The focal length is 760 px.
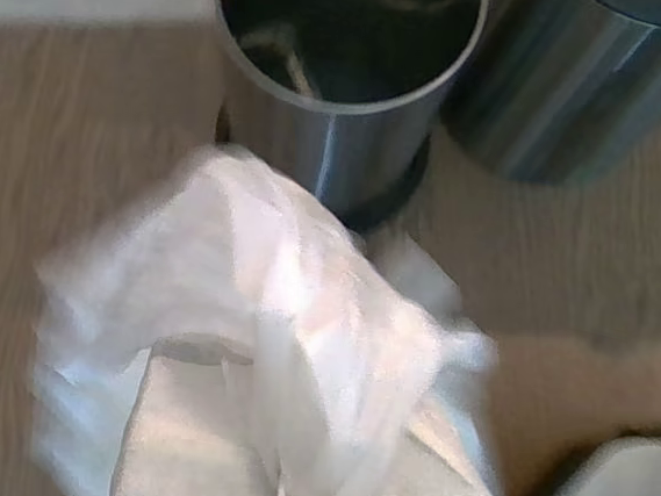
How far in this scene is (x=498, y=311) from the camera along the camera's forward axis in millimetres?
829

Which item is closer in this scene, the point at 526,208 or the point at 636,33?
the point at 636,33

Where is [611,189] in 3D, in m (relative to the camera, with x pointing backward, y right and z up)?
(-0.873, 0.291, 0.062)

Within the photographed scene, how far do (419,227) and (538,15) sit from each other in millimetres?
273

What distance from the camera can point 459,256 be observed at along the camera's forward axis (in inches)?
33.06

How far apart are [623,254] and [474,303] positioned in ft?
0.536

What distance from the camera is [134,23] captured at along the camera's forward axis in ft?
2.891

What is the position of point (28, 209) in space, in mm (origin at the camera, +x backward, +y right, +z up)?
(-811, -343, 44)

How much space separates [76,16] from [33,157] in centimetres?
18.9

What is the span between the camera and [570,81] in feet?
2.209

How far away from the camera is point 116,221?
31.75 inches

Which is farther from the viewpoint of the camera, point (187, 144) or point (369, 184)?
point (187, 144)

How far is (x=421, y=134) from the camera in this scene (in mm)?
649

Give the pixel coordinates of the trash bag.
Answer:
(251, 295)

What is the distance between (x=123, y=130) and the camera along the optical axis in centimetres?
84.5

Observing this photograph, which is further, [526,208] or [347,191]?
[526,208]

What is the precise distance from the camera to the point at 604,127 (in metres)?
0.729

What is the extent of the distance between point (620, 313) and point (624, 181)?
14.3 cm
